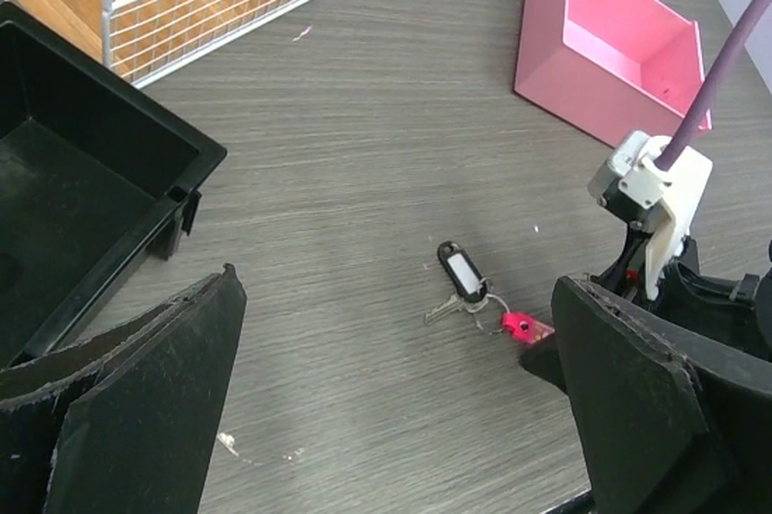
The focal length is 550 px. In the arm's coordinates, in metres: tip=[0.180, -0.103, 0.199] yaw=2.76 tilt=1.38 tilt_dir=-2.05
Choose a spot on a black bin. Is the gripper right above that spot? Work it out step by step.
Black bin: at (48, 189)
Spot straight below the gripper: (255, 397)
Error right in the picture ≈ -0.123 m
Error up in the picture ≈ 0.097 m
Picture right, in the arm's axes = (cos(yaw), sin(yaw)) = (cos(2.76), sin(2.76)) = (-0.928, 0.372)
Picture up, in the arm's axes = (-sin(yaw), cos(yaw)) = (-0.372, -0.928)
Move = error right × picture right + error up × picture up = -0.123 × (-0.928, 0.372) + 0.097 × (-0.372, -0.928) = (0.078, -0.136) m
New position = tip + move = (0.180, -0.103) + (0.078, -0.136) = (0.258, -0.239) m
Distance to move = √(0.078² + (-0.136)²) = 0.157 m
Lined up (within 0.02 m)? 0.157 ≥ 0.02, so no
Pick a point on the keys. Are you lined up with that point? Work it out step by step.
Keys: at (457, 269)
Spot straight below the gripper: (255, 397)
Error right in the picture ≈ 0.129 m
Error up in the picture ≈ 0.095 m
Picture right, in the arm's axes = (cos(yaw), sin(yaw)) = (cos(2.76), sin(2.76)) = (-0.928, 0.372)
Picture up, in the arm's axes = (-sin(yaw), cos(yaw)) = (-0.372, -0.928)
Move = error right × picture right + error up × picture up = 0.129 × (-0.928, 0.372) + 0.095 × (-0.372, -0.928) = (-0.155, -0.040) m
New position = tip + move = (0.180, -0.103) + (-0.155, -0.040) = (0.025, -0.143) m
Distance to move = √((-0.155)² + (-0.040)²) = 0.160 m
Lined up (within 0.02 m)? 0.160 ≥ 0.02, so no
